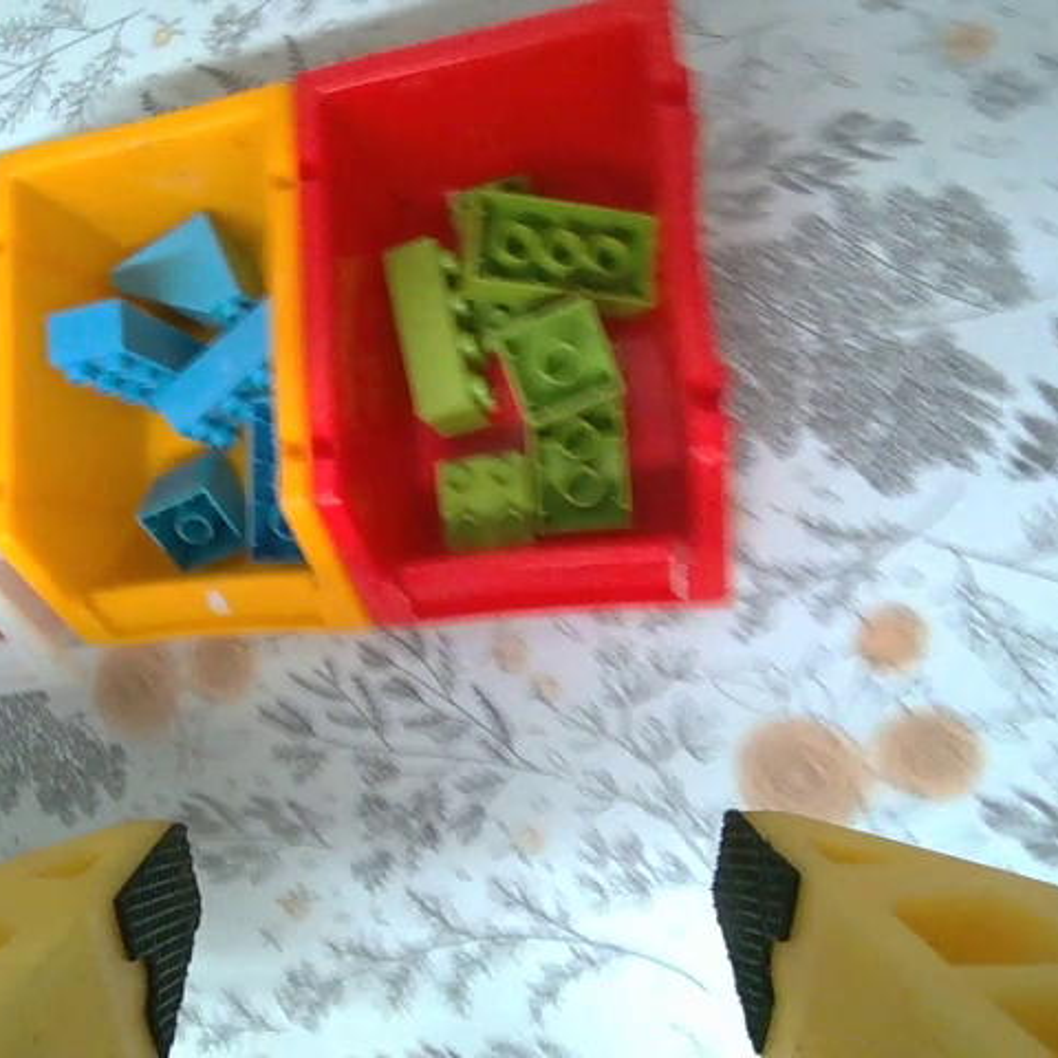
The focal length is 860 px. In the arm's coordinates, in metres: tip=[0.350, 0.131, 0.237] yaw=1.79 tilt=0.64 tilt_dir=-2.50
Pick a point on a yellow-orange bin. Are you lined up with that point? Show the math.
Yellow-orange bin: at (78, 457)
Going straight down, the gripper lands at: (636, 707)
Offset right in the image ~ -0.192 m
Offset up in the image ~ 0.094 m
Image right, in the arm's axes = (cos(yaw), sin(yaw)) = (cos(1.79), sin(1.79)) = (-0.217, 0.976)
Image up, in the arm's axes = (-sin(yaw), cos(yaw)) = (-0.976, -0.217)
Move = offset right * image right + offset up * image up = -0.192 * (-0.217, 0.976) + 0.094 * (-0.976, -0.217) = (-0.050, -0.208) m
Goal = tip + move = (0.350, 0.131) + (-0.050, -0.208) = (0.300, -0.077) m
Distance to move = sqrt((-0.050)**2 + (-0.208)**2) = 0.214 m
Lined up (within 0.02 m)? 0.214 >= 0.02, so no
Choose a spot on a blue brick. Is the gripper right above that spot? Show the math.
Blue brick: at (109, 347)
Going straight down, the gripper lands at: (636, 707)
Offset right in the image ~ -0.167 m
Offset up in the image ~ 0.128 m
Image right, in the arm's axes = (cos(yaw), sin(yaw)) = (cos(1.79), sin(1.79)) = (-0.217, 0.976)
Image up, in the arm's axes = (-sin(yaw), cos(yaw)) = (-0.976, -0.217)
Move = offset right * image right + offset up * image up = -0.167 * (-0.217, 0.976) + 0.128 * (-0.976, -0.217) = (-0.089, -0.191) m
Goal = tip + move = (0.350, 0.131) + (-0.089, -0.191) = (0.261, -0.060) m
Distance to move = sqrt((-0.089)**2 + (-0.191)**2) = 0.211 m
Lined up (within 0.02 m)? 0.211 >= 0.02, so no
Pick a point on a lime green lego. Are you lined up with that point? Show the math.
Lime green lego: at (446, 362)
Going straight down, the gripper lands at: (636, 707)
Offset right in the image ~ -0.055 m
Offset up in the image ~ 0.120 m
Image right, in the arm's axes = (cos(yaw), sin(yaw)) = (cos(1.79), sin(1.79)) = (-0.217, 0.976)
Image up, in the arm's axes = (-sin(yaw), cos(yaw)) = (-0.976, -0.217)
Move = offset right * image right + offset up * image up = -0.055 * (-0.217, 0.976) + 0.120 * (-0.976, -0.217) = (-0.105, -0.080) m
Goal = tip + move = (0.350, 0.131) + (-0.105, -0.080) = (0.245, 0.051) m
Distance to move = sqrt((-0.105)**2 + (-0.080)**2) = 0.132 m
Lined up (within 0.02 m)? 0.132 >= 0.02, so no
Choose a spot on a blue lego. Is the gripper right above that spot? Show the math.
Blue lego: at (190, 512)
Going straight down, the gripper lands at: (636, 707)
Offset right in the image ~ -0.161 m
Offset up in the image ~ 0.075 m
Image right, in the arm's axes = (cos(yaw), sin(yaw)) = (cos(1.79), sin(1.79)) = (-0.217, 0.976)
Image up, in the arm's axes = (-sin(yaw), cos(yaw)) = (-0.976, -0.217)
Move = offset right * image right + offset up * image up = -0.161 * (-0.217, 0.976) + 0.075 * (-0.976, -0.217) = (-0.038, -0.173) m
Goal = tip + move = (0.350, 0.131) + (-0.038, -0.173) = (0.312, -0.042) m
Distance to move = sqrt((-0.038)**2 + (-0.173)**2) = 0.177 m
Lined up (within 0.02 m)? 0.177 >= 0.02, so no
